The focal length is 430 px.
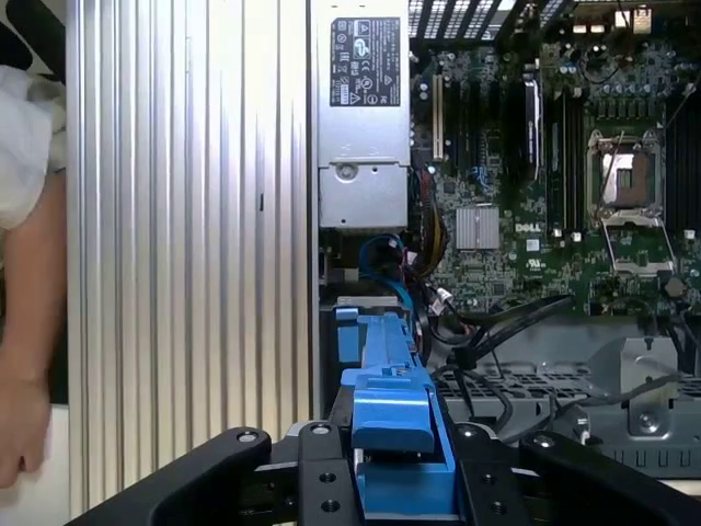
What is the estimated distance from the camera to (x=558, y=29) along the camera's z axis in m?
0.430

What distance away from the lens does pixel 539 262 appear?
45.0 centimetres

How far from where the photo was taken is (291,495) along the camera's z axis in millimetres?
103

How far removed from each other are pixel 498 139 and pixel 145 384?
1.514 ft

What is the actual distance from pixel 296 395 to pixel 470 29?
0.416 m

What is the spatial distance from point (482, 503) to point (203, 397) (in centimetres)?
44.5

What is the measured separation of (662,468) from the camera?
371mm

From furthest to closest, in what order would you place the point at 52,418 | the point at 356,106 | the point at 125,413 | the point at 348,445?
1. the point at 52,418
2. the point at 125,413
3. the point at 356,106
4. the point at 348,445

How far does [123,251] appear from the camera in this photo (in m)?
0.474

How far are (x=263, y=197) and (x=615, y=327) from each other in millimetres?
406

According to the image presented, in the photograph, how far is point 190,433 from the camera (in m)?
0.475

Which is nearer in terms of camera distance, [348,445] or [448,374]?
[348,445]

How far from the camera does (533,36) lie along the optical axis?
0.418 m

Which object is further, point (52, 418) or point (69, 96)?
point (52, 418)

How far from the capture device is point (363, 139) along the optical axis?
1.001ft

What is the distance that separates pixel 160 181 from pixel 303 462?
44.8 cm

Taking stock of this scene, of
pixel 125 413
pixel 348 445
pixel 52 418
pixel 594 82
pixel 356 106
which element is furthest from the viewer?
pixel 52 418

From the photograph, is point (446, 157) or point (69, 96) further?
point (69, 96)

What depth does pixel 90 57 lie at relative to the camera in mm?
476

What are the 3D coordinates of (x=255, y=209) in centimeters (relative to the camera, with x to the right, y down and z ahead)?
(-10.5, -6.3, 47.4)

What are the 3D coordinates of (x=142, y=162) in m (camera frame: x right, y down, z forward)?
(-0.229, -0.115, 0.473)

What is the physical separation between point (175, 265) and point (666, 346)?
0.481 meters

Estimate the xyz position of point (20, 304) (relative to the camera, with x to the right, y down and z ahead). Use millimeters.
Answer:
(-438, 48, 566)
